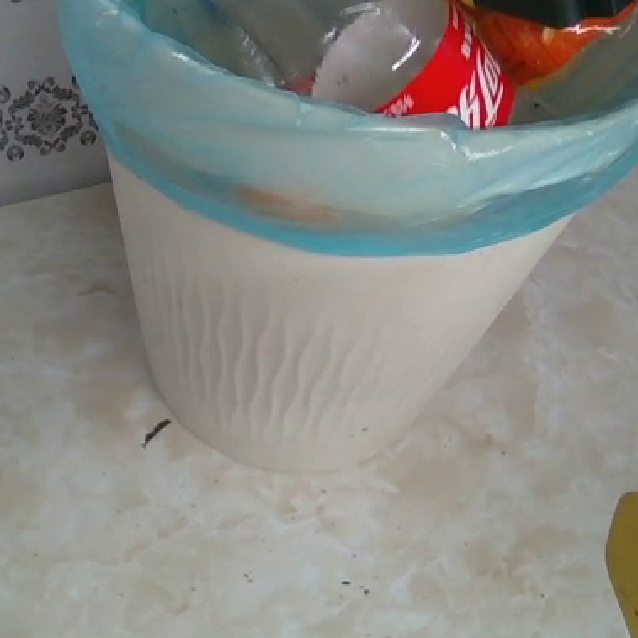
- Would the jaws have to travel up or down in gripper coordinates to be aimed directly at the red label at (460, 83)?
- up
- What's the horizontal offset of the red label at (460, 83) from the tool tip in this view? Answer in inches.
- 2.4 in to the right
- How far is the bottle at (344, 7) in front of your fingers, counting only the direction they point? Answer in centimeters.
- 20.4 cm
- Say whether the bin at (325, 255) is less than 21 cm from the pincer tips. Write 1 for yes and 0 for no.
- 1
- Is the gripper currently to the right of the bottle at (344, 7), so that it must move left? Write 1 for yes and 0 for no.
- 0
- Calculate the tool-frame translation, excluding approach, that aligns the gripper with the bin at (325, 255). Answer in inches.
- 0.5 in to the right and 1.1 in down
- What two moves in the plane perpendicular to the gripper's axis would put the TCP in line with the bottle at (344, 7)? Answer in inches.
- 0.8 in to the right and 2.1 in up
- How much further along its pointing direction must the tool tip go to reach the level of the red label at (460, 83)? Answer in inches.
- 7.1 in
